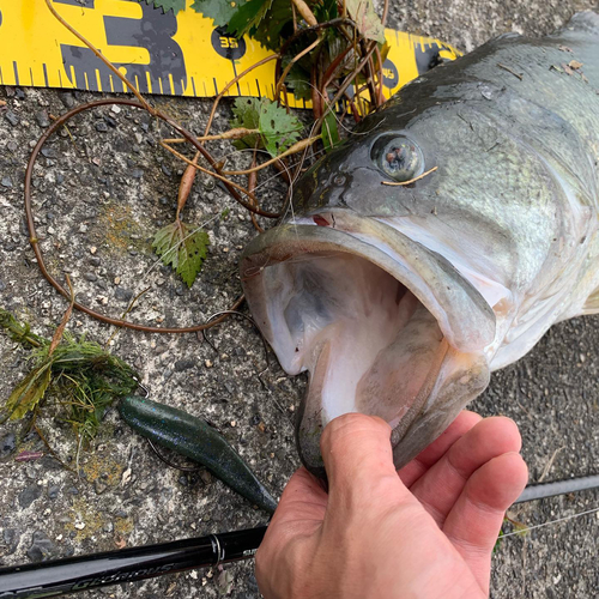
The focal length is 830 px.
<question>Any idea how wide the rusty wire loop is, in cm? Roughly is fine. Reply in plain English.</question>
<answer>Edge to edge, the rusty wire loop spans 8 centimetres.</answer>
<question>Estimate the camera's range to the rusty wire loop. In cm, please. Roughly is fine. Reply in plain English.</question>
<answer>The rusty wire loop appears at a camera distance of 28 centimetres.</answer>
<question>Estimate how far from the lens the green soft plastic lure at pixel (195,445) is. In cm, please. Roughly is fine. Reply in plain English.</question>
<answer>The distance between the camera and the green soft plastic lure at pixel (195,445) comes out to 29 centimetres.</answer>
<question>how far between the rusty wire loop at pixel (36,240) and the green soft plastic lure at pixel (195,445)
In cm, please. Roughly is fine. Reply in plain English.</question>
<answer>The actual distance between the rusty wire loop at pixel (36,240) and the green soft plastic lure at pixel (195,445) is close to 9 centimetres.</answer>
<question>Is the green soft plastic lure at pixel (195,445) small enough across to fit a 3 centimetres opening? (yes/no)</question>
<answer>Yes</answer>
